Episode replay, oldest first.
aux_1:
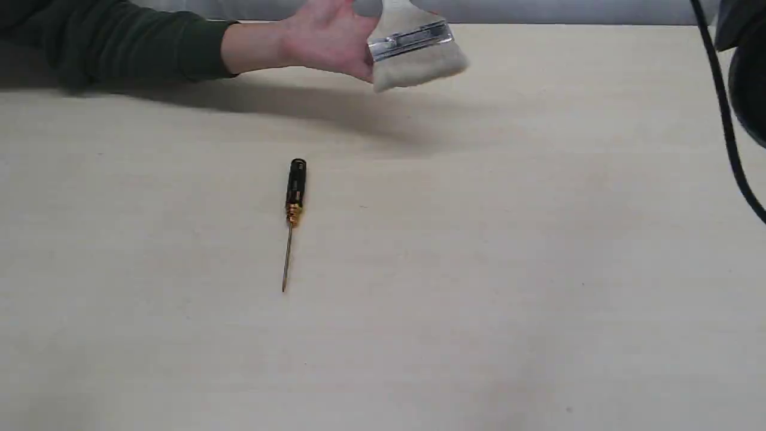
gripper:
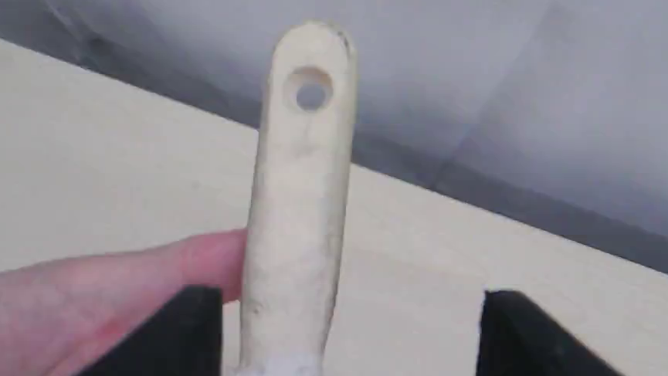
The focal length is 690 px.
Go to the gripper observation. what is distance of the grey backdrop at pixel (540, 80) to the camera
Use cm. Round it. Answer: 32
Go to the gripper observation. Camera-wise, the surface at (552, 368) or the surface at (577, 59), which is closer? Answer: surface at (552, 368)
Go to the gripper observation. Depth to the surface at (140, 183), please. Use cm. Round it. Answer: 36
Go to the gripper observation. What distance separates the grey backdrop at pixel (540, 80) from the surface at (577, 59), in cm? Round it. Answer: 2
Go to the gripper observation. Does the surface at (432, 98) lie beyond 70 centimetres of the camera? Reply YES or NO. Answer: NO
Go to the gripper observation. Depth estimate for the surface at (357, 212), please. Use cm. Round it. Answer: 36
